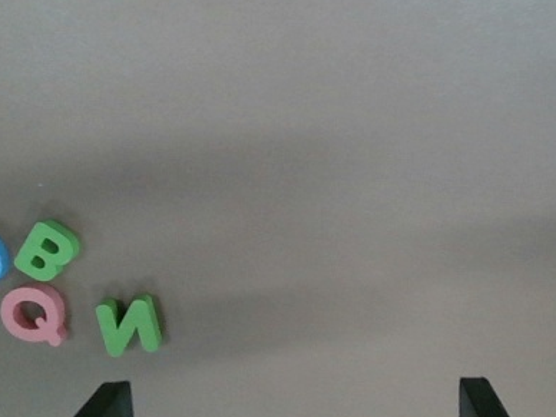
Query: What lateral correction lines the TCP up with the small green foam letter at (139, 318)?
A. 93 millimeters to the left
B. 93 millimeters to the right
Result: A
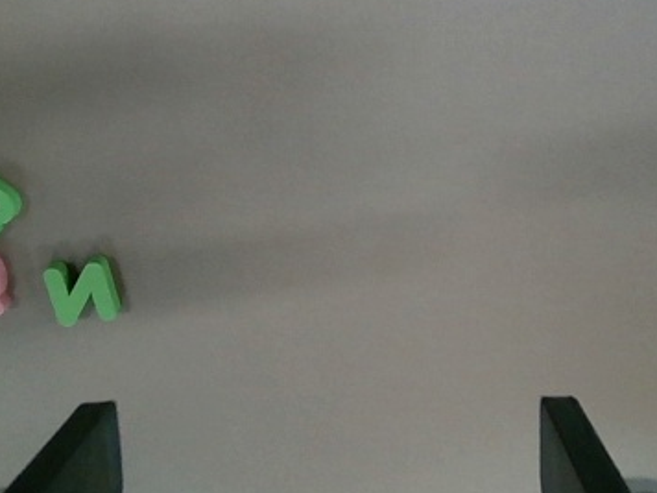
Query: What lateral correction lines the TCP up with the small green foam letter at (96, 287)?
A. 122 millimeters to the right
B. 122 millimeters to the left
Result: B
